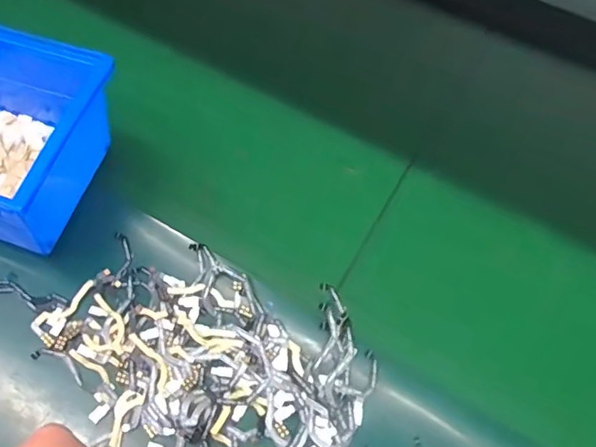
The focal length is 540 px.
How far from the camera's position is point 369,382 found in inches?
11.58

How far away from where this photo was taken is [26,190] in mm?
239

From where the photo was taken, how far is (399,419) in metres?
0.29

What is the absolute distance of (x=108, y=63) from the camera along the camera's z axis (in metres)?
0.28

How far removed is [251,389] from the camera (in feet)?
0.92

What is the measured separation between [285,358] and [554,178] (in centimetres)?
38.3

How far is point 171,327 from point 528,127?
0.41m

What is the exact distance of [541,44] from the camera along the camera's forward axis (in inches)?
21.10

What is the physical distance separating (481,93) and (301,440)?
40.1 centimetres

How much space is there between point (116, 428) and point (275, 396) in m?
0.08

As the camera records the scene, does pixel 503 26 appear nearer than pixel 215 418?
No

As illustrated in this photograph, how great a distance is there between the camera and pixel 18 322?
0.28m

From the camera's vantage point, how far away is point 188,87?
43.6 centimetres

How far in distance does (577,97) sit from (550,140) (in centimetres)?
4.1

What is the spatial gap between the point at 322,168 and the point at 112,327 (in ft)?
0.81

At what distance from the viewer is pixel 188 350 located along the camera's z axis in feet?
0.93

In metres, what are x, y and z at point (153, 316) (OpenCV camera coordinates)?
(-0.081, 0.052, 0.287)

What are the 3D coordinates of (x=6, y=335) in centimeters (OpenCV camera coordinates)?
(-16.1, 6.3, 27.2)

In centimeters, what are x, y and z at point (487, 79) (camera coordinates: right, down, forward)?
(16.6, -13.0, 55.3)

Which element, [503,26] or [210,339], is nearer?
[210,339]
